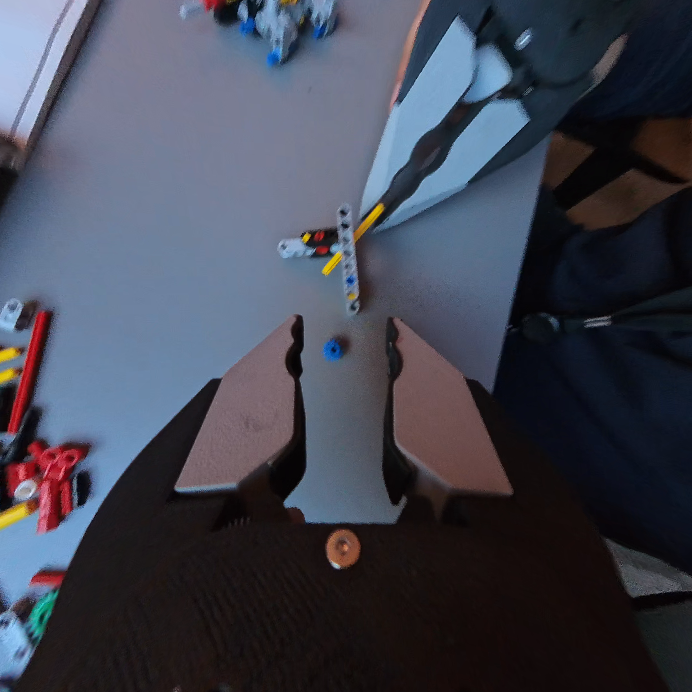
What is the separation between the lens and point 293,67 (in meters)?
0.211

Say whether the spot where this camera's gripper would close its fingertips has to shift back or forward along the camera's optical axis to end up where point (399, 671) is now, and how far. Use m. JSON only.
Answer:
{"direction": "back", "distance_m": 0.114}

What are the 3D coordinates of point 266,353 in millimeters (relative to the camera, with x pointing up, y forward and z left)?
(-3, 105, 28)

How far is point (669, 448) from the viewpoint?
202 millimetres

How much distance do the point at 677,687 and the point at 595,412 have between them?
23.6 centimetres

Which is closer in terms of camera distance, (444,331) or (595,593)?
(595,593)

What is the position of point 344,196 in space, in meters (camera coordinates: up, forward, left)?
(0.108, 0.210, 0.001)

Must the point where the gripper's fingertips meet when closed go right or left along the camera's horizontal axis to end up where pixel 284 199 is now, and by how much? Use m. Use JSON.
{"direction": "left", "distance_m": 0.042}

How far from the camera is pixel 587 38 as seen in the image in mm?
140

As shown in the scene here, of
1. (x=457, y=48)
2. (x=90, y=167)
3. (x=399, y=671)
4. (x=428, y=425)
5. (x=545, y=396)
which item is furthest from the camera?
(x=545, y=396)

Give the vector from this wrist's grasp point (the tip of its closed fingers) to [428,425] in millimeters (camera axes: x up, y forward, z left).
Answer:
(-36, -75, -22)

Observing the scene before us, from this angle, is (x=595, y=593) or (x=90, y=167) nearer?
(x=595, y=593)

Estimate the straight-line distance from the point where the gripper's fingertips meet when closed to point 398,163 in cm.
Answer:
10.2

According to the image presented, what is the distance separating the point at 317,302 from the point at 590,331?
0.230 m

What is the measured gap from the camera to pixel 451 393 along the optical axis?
0.288 ft

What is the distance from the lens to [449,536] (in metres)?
0.051

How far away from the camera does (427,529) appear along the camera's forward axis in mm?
52

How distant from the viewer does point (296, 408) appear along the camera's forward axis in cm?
8.3

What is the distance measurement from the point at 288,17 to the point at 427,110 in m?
0.117

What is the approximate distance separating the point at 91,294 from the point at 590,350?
1.171 ft

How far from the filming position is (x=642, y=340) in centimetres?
21.9

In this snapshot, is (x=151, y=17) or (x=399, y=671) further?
(x=151, y=17)

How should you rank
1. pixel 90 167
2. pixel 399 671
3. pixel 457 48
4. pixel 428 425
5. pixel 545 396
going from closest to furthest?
pixel 399 671, pixel 428 425, pixel 457 48, pixel 90 167, pixel 545 396

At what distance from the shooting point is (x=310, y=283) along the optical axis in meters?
0.198

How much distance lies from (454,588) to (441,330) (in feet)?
0.620

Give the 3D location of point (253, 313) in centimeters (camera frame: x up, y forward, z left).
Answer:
(2.1, 18.6, 6.0)

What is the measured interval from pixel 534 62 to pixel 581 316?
18.7cm
